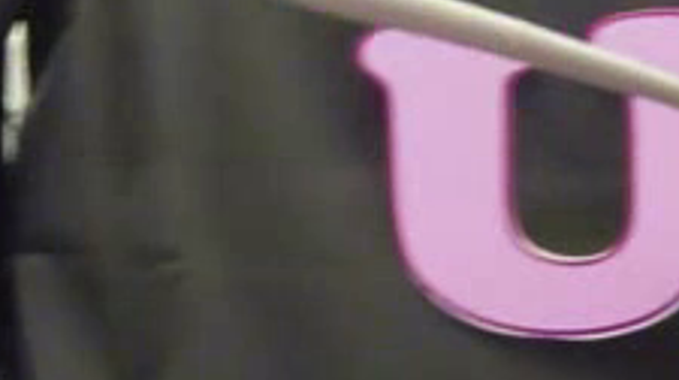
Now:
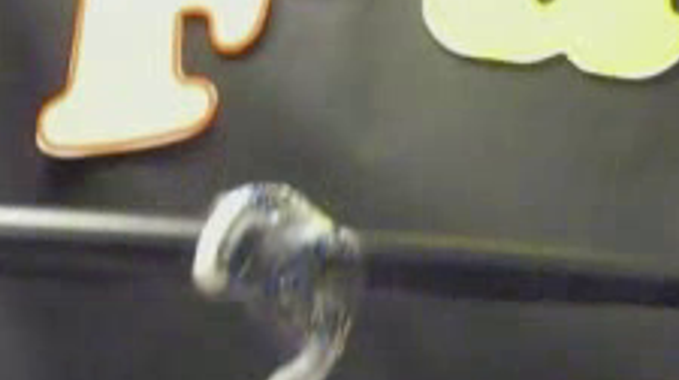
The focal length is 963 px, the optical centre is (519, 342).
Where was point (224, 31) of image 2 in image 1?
out of view
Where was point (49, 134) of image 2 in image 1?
out of view
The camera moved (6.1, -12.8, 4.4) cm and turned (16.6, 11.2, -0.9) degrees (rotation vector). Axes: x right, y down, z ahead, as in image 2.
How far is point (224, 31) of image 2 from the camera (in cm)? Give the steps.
Match in image 1: out of view, so can't triangulate
Depth by eye ≈ 71.8 cm
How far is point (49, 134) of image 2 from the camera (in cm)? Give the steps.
Match in image 1: out of view, so can't triangulate
Depth by eye ≈ 70.6 cm
